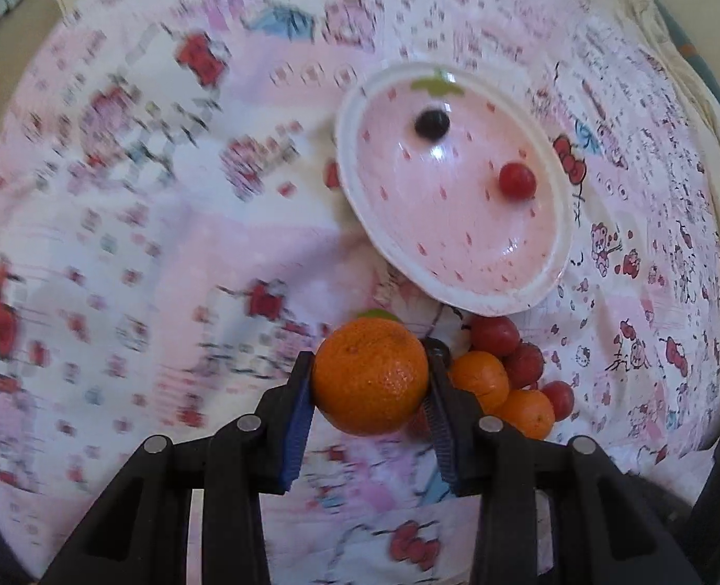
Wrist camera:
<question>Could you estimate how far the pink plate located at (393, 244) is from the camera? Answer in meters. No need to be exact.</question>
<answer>Roughly 0.17m.</answer>
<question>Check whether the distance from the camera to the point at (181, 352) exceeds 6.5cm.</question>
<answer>Yes</answer>
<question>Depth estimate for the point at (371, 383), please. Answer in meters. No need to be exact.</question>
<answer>0.09m, roughly.</answer>
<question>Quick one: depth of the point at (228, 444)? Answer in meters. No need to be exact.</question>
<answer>Roughly 0.07m.</answer>
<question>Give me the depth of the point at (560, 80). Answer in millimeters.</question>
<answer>Approximately 263mm.</answer>
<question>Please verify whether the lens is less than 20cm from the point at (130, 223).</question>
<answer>Yes</answer>
